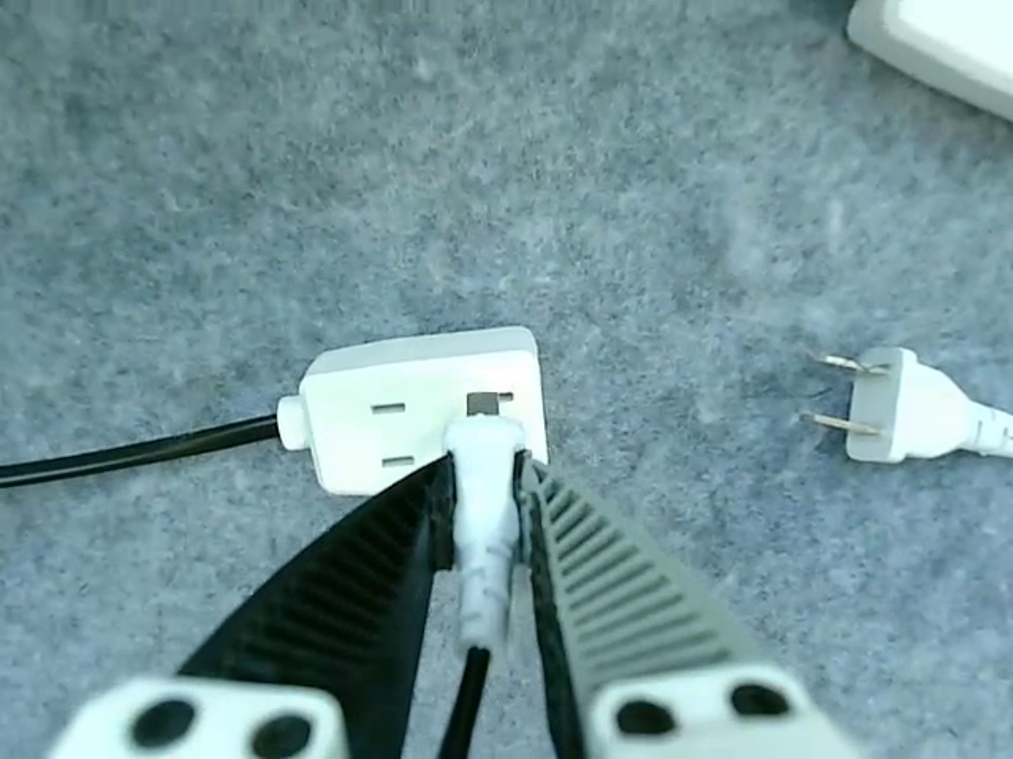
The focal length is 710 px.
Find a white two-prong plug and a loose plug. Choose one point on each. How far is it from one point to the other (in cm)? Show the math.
White two-prong plug: at (483, 490), depth: about 12.7 cm
Loose plug: at (895, 407), depth: about 14.4 cm
Gap in the image plane: about 8.3 cm
Depth gap = 14.4 - 12.7 = 1.7 cm
Total distance = sqrt(gap in the image plane^2 + depth gap^2) = sqrt(8.3^2 + 1.7^2) = 8.5 cm
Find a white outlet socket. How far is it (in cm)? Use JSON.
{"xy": [420, 413], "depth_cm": 13.9}
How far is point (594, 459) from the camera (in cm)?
16.2
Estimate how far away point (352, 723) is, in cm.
7.8
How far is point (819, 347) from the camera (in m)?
0.150
